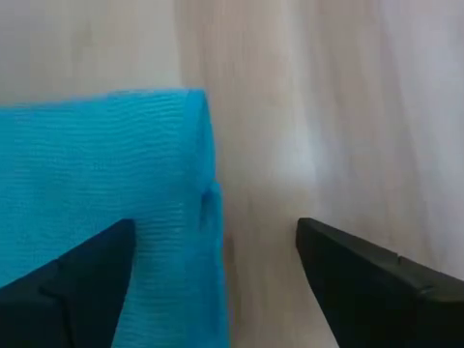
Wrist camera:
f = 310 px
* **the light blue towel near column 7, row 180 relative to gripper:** left by 7.9 cm, up by 1.2 cm, forward by 1.4 cm
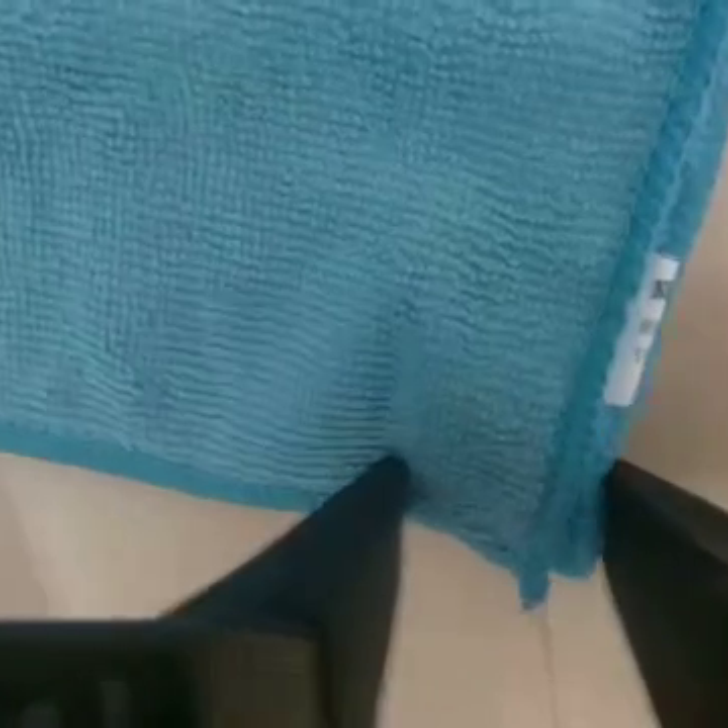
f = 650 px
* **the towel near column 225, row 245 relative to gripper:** left by 4.0 cm, up by 3.9 cm, back by 0.4 cm
